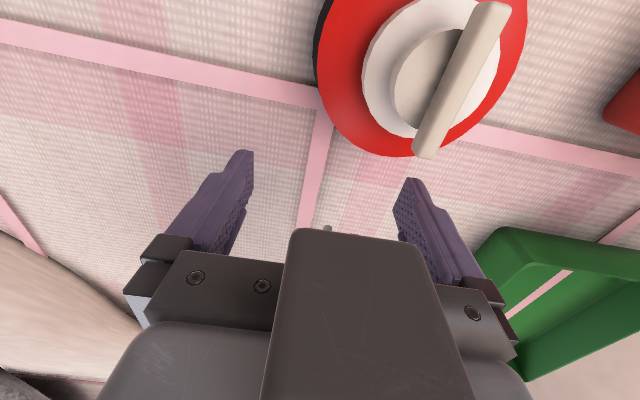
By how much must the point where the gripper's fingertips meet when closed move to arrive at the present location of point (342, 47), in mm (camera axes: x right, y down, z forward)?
(5, -60, -44)

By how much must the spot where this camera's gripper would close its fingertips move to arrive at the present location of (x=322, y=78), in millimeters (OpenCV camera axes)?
(-4, -52, -31)

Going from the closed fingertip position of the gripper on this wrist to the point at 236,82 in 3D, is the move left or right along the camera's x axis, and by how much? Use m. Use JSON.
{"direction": "left", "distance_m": 0.065}

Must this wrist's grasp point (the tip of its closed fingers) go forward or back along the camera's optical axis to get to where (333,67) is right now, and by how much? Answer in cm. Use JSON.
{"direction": "back", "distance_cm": 3.7}

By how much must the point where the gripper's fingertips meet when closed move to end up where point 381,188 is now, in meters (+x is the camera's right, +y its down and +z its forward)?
(0.053, 0.000, 0.073)

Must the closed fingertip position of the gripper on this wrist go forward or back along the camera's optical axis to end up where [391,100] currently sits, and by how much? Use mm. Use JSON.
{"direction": "back", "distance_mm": 51}

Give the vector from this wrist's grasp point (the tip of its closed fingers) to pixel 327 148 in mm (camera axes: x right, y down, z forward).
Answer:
(1, -32, 46)

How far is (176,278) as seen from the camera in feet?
0.211

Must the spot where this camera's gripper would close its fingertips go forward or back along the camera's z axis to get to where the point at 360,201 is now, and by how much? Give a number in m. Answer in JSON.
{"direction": "forward", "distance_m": 0.084}

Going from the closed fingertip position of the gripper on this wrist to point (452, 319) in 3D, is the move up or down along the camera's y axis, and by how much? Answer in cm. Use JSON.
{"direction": "down", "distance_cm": 4.5}

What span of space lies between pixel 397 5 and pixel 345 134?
6.3cm

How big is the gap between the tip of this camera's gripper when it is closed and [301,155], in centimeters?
6.5

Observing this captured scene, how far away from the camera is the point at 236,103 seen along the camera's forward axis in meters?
0.188

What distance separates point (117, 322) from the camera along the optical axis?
1.205ft

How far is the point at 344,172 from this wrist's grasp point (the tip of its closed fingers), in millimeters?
68

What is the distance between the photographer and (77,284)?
0.329m

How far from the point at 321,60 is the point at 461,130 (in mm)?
87

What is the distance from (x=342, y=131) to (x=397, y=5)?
0.202 feet

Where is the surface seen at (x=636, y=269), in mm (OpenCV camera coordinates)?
(303, 67, 233)

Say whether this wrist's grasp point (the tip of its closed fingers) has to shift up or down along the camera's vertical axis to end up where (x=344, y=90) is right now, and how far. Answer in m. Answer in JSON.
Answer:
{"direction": "up", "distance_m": 0.044}
